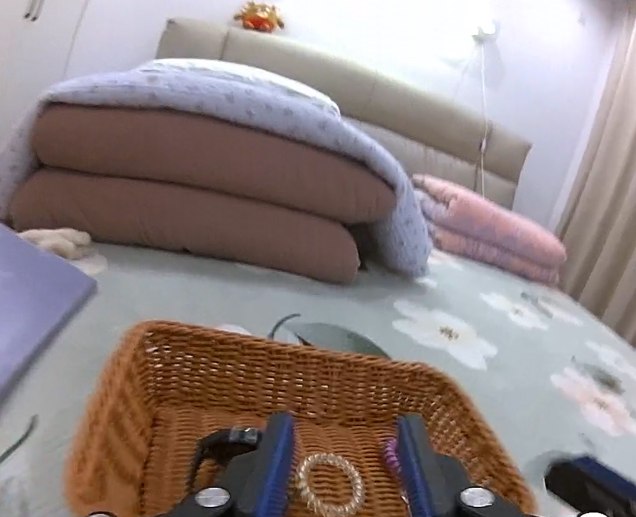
Operator: Checking: how far is the surface at (425, 186) from the surface at (519, 363)?
A. 1050 millimeters B. 2175 millimeters
Robot: A. 1050 millimeters
Operator: Straight-line distance, the surface at (264, 457) to the surface at (550, 422)?
A. 493 millimeters B. 281 millimeters
Robot: A. 493 millimeters
Operator: From where this photo was taken, how far away is the surface at (488, 17)?
A. 1643 millimeters B. 5670 millimeters C. 3052 millimeters D. 10534 millimeters
Robot: A. 1643 millimeters
Operator: From the camera, how far is the surface at (550, 422)?
A. 3439 millimeters B. 854 millimeters C. 426 millimeters D. 1714 millimeters
Robot: C. 426 millimeters
Operator: Let me know the depth of the surface at (194, 77).
A. 974 millimeters B. 560 millimeters
Robot: B. 560 millimeters
